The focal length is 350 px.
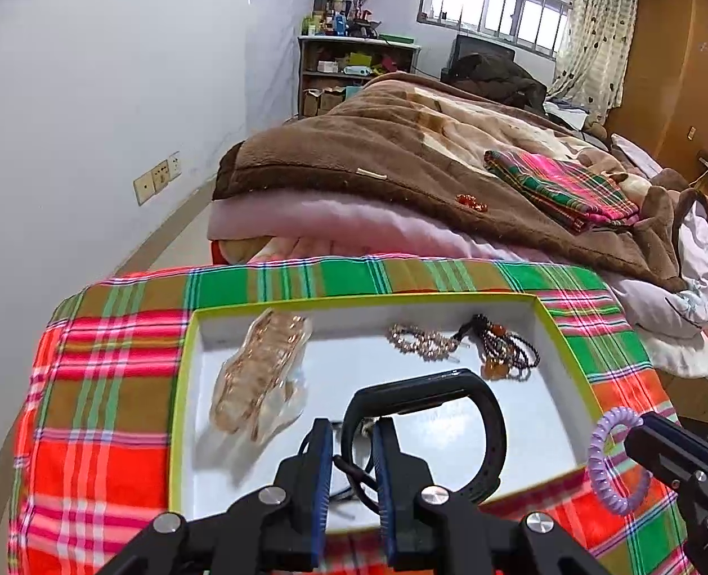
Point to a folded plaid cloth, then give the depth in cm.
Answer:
[564,189], 62.0 cm

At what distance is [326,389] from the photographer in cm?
22.5

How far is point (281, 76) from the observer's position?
1.71 metres

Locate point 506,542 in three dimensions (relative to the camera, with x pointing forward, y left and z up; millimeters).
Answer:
(56, -35, -55)

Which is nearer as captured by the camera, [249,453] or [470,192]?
[249,453]

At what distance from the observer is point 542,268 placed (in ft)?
1.18

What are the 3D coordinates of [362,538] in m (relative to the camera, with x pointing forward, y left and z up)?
(0.154, -0.005, -0.137)

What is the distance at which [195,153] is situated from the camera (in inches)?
46.74

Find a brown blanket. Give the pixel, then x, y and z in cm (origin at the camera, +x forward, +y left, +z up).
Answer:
[412,166], at (51.5, -9.1, 19.2)

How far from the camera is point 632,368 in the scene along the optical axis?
0.26 meters

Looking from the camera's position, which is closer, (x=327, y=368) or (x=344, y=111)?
(x=327, y=368)

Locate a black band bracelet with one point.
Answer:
(479,402)

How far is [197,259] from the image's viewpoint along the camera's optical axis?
3.628 ft

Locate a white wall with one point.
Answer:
(46, 120)

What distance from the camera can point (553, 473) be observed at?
18.5 centimetres

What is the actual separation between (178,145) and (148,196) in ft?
0.77

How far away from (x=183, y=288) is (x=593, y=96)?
2.81 m

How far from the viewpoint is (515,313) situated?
0.28 metres

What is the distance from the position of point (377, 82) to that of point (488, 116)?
610 mm

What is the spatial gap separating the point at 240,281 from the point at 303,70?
2.17 metres

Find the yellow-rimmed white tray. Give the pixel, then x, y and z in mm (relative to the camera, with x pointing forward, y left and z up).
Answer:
(559, 344), at (242, -166, -40)

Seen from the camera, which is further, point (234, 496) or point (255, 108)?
point (255, 108)
